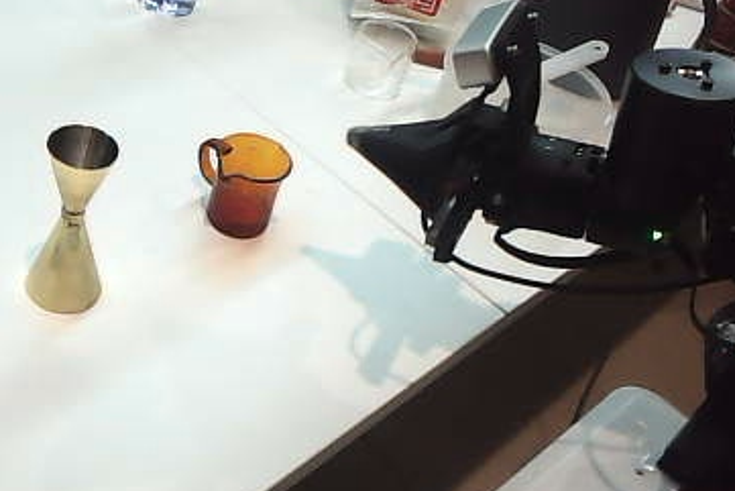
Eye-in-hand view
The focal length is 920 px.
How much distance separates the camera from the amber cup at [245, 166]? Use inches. 27.3
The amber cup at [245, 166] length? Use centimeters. 8.0
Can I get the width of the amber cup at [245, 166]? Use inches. 2.2
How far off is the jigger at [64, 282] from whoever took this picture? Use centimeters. 61.8
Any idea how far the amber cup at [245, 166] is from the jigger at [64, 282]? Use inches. 6.6
